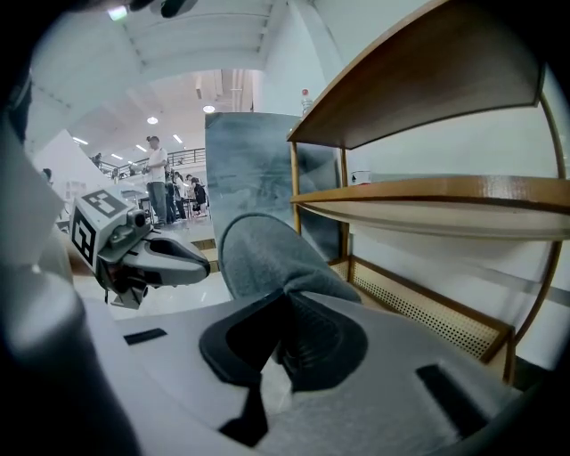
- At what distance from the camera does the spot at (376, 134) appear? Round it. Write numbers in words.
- Thirty-five centimetres.
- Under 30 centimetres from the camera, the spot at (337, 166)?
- No.
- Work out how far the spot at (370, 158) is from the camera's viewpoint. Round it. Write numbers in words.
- Fifty-five centimetres.
